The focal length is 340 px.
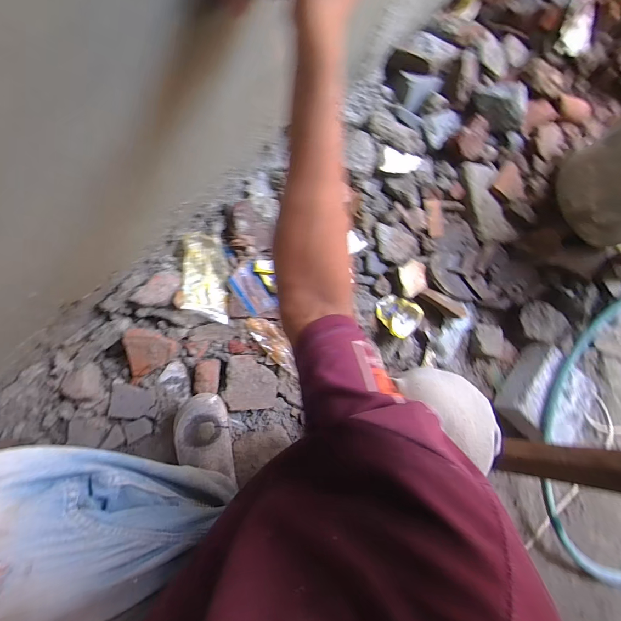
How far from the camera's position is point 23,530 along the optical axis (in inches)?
10.24

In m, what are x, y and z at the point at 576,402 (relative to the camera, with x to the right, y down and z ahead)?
(0.651, 0.225, 0.822)

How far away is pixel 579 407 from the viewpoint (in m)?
0.827

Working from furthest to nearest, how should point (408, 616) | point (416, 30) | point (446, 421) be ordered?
point (416, 30)
point (446, 421)
point (408, 616)

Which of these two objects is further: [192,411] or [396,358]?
[396,358]

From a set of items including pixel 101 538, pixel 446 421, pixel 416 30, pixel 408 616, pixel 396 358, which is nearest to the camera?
pixel 408 616

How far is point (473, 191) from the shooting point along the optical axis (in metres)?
0.845

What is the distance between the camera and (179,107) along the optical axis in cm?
36.9

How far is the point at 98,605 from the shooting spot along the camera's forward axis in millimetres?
312

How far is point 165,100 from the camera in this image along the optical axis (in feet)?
1.138

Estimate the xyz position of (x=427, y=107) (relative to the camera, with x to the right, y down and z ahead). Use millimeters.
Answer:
(310, -540, 892)

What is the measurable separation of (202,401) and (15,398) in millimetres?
308

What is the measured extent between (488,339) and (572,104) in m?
0.673

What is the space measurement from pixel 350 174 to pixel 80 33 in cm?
56.1

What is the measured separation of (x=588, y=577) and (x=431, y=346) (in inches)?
25.46

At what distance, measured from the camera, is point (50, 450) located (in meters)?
0.340

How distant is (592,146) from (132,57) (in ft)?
3.531

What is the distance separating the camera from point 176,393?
0.651 meters

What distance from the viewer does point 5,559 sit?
24.7cm

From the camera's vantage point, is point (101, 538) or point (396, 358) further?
point (396, 358)

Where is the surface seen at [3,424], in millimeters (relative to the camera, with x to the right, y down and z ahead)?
(-530, 197, 578)

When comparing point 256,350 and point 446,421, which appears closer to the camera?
point 446,421

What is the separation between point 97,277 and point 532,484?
0.965m
